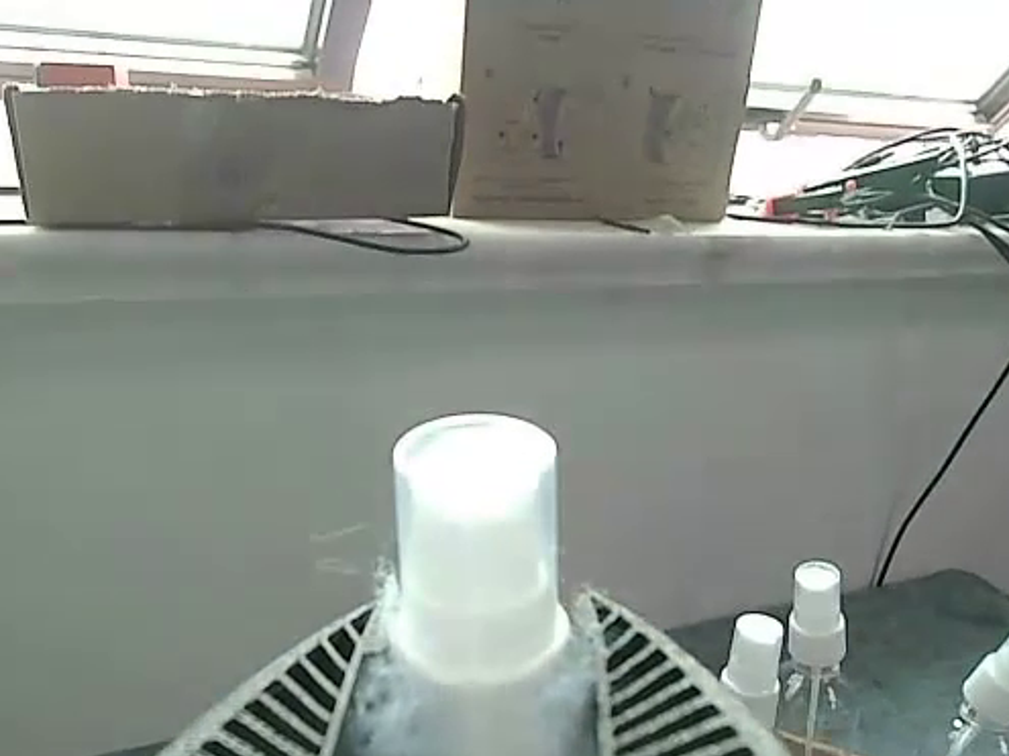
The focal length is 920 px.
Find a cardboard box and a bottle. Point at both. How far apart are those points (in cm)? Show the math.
Cardboard box: pixel (111, 157), depth ≈ 36.2 cm
Bottle: pixel (755, 640), depth ≈ 38.4 cm
Offset across the image ≈ 32.4 cm
Depth offset = 38.4 - 36.2 = 2.2 cm
Total distance = sqrt(offset across the image^2 + depth offset^2) = sqrt(32.4^2 + 2.2^2) = 32.5 cm
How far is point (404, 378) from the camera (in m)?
0.493
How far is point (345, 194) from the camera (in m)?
0.406
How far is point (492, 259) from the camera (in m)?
0.435
